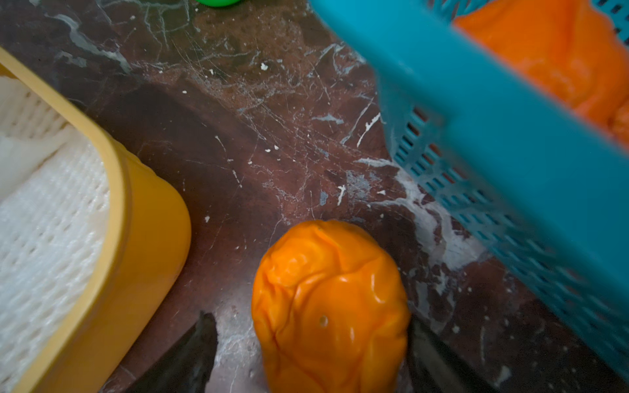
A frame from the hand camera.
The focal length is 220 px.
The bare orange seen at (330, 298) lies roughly 2.3 cm from the fingertips.
